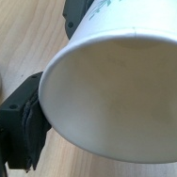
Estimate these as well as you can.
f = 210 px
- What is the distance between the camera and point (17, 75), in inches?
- 8.6 inches
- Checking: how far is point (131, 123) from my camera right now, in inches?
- 3.7 inches
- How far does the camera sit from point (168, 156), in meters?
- 0.086 meters
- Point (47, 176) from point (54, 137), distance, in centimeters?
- 3.3 centimeters
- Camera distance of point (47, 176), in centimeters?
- 17.4 centimeters
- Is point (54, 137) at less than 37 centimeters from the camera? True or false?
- True
